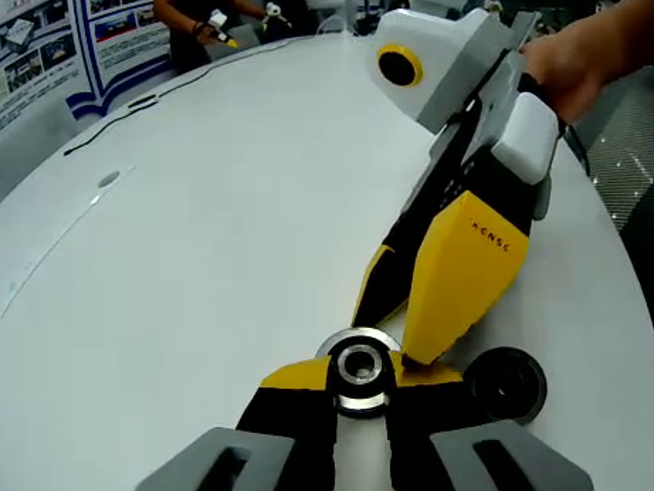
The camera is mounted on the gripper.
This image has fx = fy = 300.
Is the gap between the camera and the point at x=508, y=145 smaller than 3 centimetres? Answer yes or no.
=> No
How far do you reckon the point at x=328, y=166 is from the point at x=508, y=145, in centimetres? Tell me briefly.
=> Measured point to point, the point at x=328, y=166 and the point at x=508, y=145 are 21.5 centimetres apart.
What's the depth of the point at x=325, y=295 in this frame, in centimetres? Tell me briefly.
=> The point at x=325, y=295 has a depth from the camera of 17.7 centimetres.
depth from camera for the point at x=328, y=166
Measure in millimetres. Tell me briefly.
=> Seen from the camera, the point at x=328, y=166 lies at a depth of 281 millimetres.
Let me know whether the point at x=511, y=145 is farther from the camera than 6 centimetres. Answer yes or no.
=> Yes
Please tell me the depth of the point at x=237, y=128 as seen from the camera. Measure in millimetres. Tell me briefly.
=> The point at x=237, y=128 appears at a camera distance of 391 millimetres.
